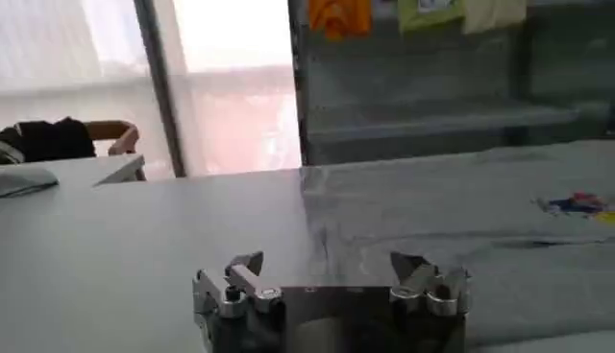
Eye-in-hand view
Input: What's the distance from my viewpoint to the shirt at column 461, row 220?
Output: It's roughly 0.33 m from the lens.
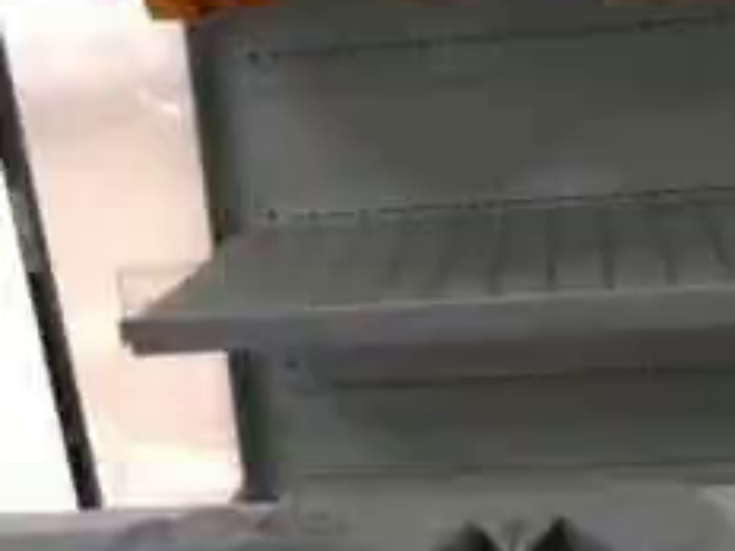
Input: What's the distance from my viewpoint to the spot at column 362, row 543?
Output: It's roughly 0.44 m from the lens.
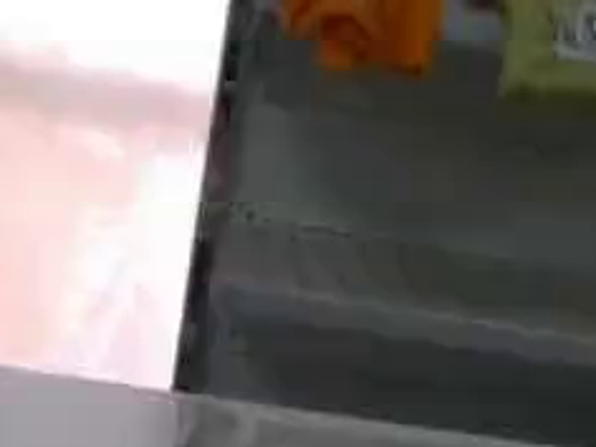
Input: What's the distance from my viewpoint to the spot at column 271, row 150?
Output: It's roughly 1.39 m from the lens.
